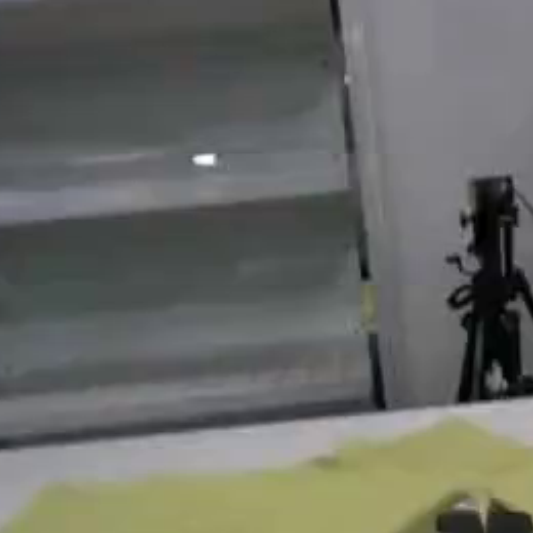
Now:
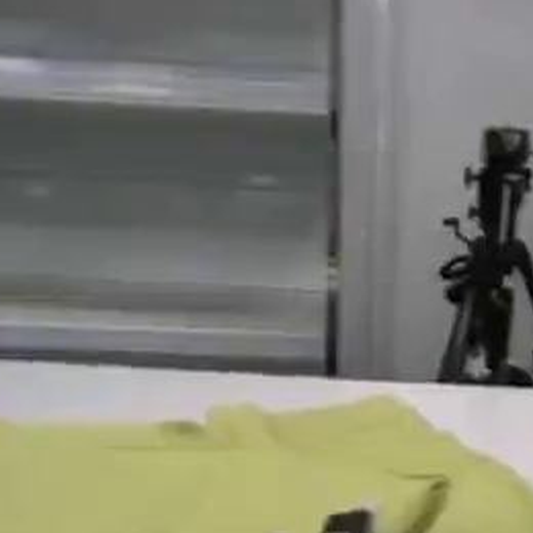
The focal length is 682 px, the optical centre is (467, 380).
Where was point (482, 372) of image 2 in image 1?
[501, 385]
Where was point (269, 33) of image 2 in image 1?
[268, 120]
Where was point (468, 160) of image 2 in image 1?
[461, 206]
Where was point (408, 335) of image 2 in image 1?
[420, 366]
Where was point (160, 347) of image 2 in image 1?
[229, 407]
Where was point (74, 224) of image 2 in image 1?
[121, 311]
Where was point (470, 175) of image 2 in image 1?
[465, 218]
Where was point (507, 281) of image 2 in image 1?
[511, 305]
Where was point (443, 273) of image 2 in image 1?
[452, 303]
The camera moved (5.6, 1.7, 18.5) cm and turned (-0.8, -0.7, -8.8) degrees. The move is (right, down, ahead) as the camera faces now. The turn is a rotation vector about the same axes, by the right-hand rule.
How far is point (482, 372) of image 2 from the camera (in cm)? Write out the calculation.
In image 1: (501, 385)
Lens distortion: small
With the camera's turn undone = (501, 385) rotated by (0.8, 0.7, 8.8) degrees = (509, 381)
Parallax in x = 509 - 482 = 27 px
Pixels from centre = 509 - 467 = 42 px
Depth = (focal length * move right - pixels from centre * move ahead) / parallax = (682 * 5.6 - 42 * 18.5) / 27 = (3819.2 - 777) / 27 = 3042.2 / 27 = 112.7 cm
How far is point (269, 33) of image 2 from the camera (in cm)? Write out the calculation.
In image 1: (268, 120)
Lens distortion: small
With the camera's turn undone = (268, 120) rotated by (0.8, 0.7, 8.8) degrees = (319, 83)
Parallax in x = 319 - 269 = 50 px
Pixels from centre = 319 - 467 = -148 px
Depth = (focal length * move right - pixels from centre * move ahead) / parallax = (682 * 5.6 - (-148) * 18.5) / 50 = (3819.2 - (-2738)) / 50 = 6557.2 / 50 = 131.1 cm
